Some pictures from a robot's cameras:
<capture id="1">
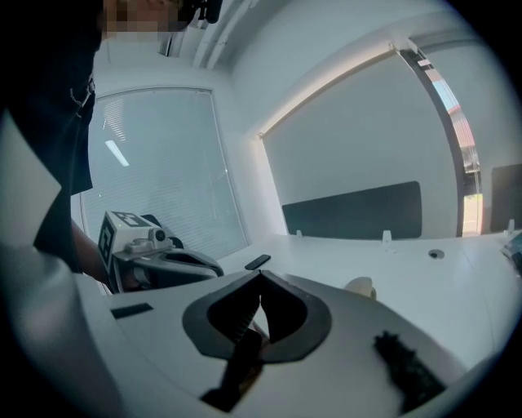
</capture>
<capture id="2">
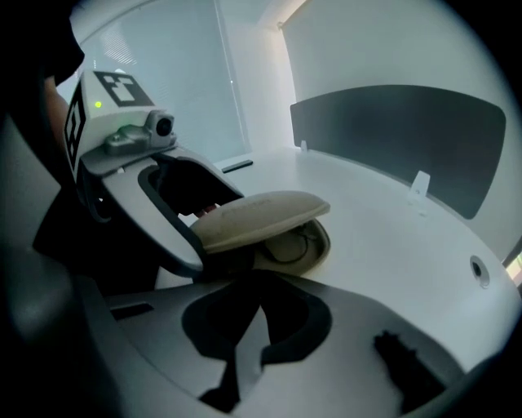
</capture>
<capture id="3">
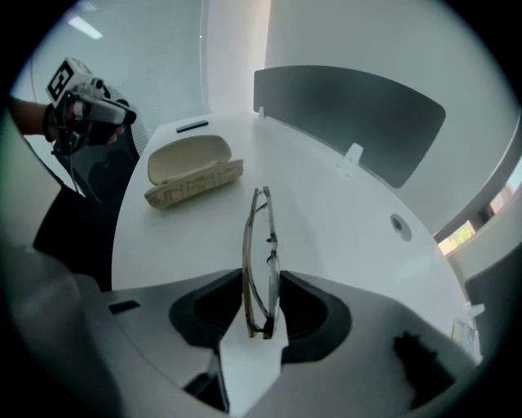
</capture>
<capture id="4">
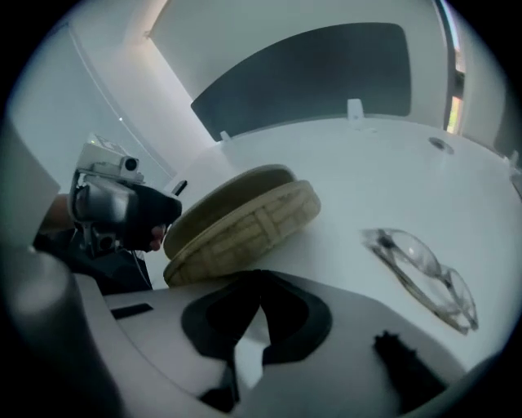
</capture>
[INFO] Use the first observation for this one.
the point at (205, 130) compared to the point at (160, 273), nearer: The point at (160, 273).
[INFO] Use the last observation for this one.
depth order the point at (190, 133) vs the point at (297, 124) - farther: The point at (190, 133).
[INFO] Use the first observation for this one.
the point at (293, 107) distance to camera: 31.1 inches.
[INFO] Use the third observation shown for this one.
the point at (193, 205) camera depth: 7.3 inches.
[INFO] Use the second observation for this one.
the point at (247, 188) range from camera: 14.0 inches.
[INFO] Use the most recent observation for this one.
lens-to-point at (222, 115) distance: 17.3 inches.
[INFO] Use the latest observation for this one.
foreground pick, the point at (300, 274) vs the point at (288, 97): The point at (300, 274).
